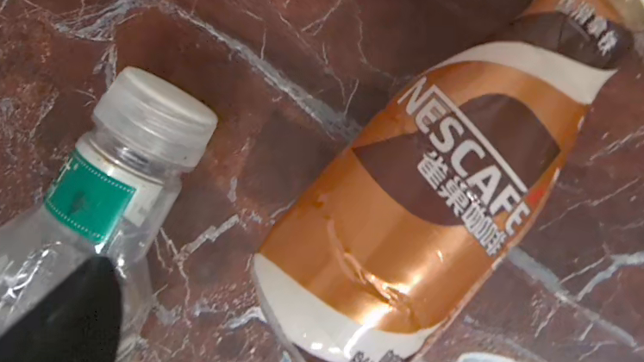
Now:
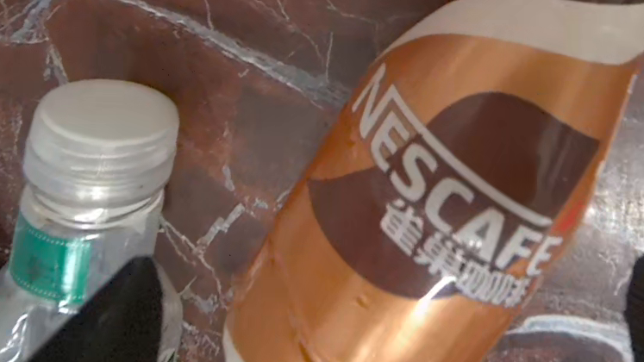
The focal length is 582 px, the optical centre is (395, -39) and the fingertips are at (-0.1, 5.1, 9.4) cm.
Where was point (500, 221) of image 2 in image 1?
[498, 176]
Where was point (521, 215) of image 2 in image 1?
[511, 177]
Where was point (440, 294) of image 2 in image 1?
[449, 223]
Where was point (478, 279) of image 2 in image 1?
[476, 218]
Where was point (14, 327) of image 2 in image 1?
[31, 256]
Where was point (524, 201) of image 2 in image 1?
[514, 168]
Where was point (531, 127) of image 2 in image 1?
[524, 122]
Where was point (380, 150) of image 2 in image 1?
[423, 120]
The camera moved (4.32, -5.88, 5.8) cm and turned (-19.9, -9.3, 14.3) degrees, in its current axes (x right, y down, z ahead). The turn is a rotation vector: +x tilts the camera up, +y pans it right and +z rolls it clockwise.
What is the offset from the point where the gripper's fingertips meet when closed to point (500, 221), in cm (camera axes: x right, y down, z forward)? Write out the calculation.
Match in image 1: (498, 176)
Lens distortion: small
With the camera's turn undone = (498, 176) rotated by (19.9, 9.3, -14.3) degrees = (616, -72)
Disparity in y = -72 - 221 = -293 px
Pixels from centre = -72 - (-39) = -33 px
Depth = (focal length * move down - pixels from centre * move ahead) / disparity = (582 * (-5.88) - (-33) * 5.8) / (-293) = (-3422.16 - (-191.4)) / (-293) = -3230.76 / (-293) = 11.0 cm
Right of the camera ~ 2.0 cm
Down from the camera ~ 4.6 cm
Offset = (right, down, depth) - fingertips = (2.0, 4.6, 11.0) - (-0.1, 5.1, 9.4) = (2.1, -0.5, 1.6) cm
Between the fingers? no
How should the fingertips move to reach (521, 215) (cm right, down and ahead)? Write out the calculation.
Match in image 1: (511, 177)
Lens distortion: small
With the camera's turn undone = (511, 177) rotated by (19.9, 9.3, -14.3) degrees = (629, -74)
Disparity in y = -74 - 215 = -289 px
Pixels from centre = -74 - (-39) = -35 px
Depth = (focal length * move down - pixels from centre * move ahead) / disparity = (582 * (-5.88) - (-35) * 5.8) / (-289) = (-3422.16 - (-203)) / (-289) = -3219.16 / (-289) = 11.1 cm
Right of the camera ~ 2.4 cm
Down from the camera ~ 4.5 cm
Offset = (right, down, depth) - fingertips = (2.4, 4.5, 11.1) - (-0.1, 5.1, 9.4) = (2.5, -0.6, 1.7) cm
Between the fingers? no
